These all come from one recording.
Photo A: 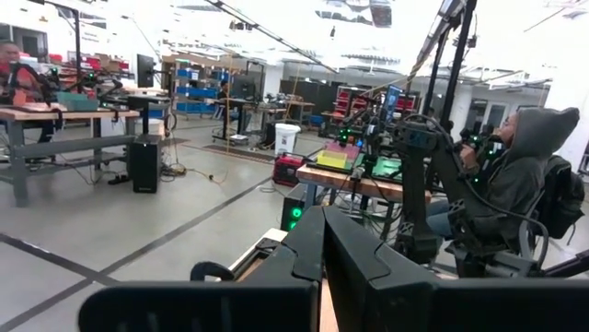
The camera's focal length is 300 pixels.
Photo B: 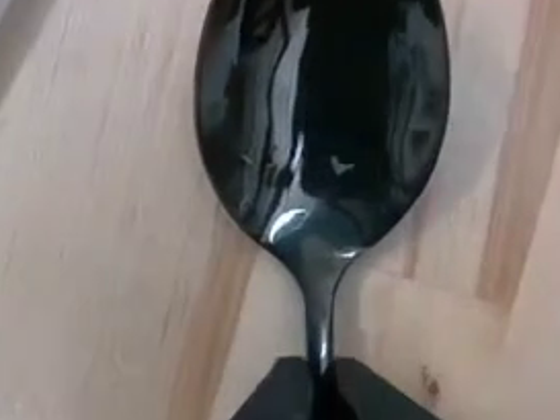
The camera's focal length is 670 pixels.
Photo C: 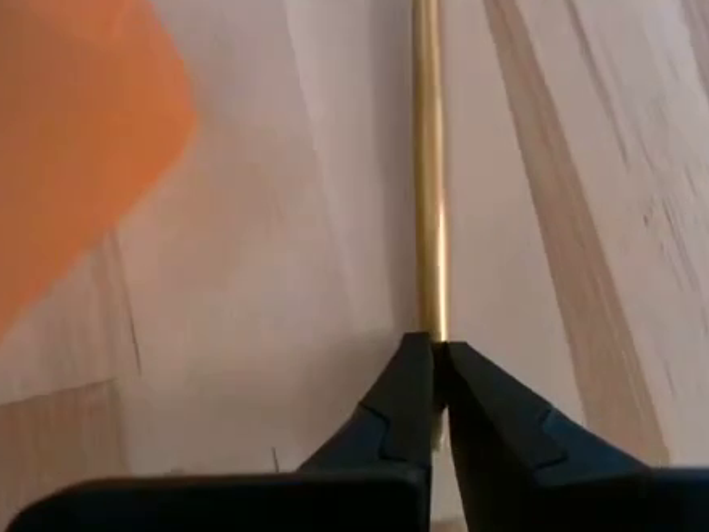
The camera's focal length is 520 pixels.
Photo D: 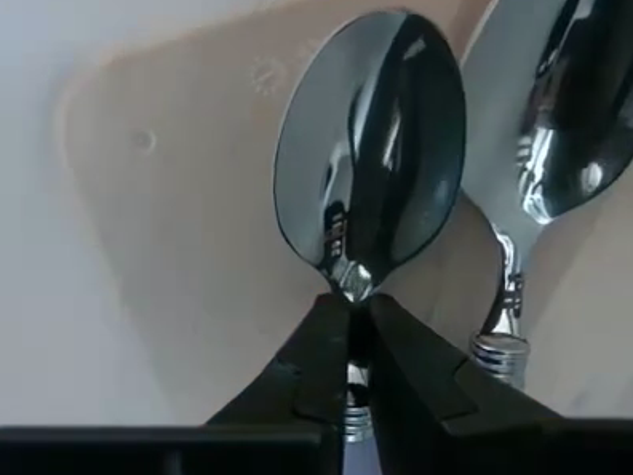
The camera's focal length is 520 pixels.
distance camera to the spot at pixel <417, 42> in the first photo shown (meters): 4.8
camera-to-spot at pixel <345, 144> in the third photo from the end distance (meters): 0.1
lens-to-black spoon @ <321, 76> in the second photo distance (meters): 0.1
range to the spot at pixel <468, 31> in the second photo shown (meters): 0.1
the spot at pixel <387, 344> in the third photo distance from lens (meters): 0.1
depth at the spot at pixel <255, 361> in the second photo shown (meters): 0.1
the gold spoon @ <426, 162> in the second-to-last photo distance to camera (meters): 0.1
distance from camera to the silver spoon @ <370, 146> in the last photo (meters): 0.1
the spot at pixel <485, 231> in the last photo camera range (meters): 0.1
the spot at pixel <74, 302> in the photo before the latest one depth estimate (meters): 0.1
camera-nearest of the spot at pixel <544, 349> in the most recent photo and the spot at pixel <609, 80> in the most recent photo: spot at pixel <609, 80> in the most recent photo
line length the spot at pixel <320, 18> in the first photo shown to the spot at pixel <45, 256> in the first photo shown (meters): 4.9
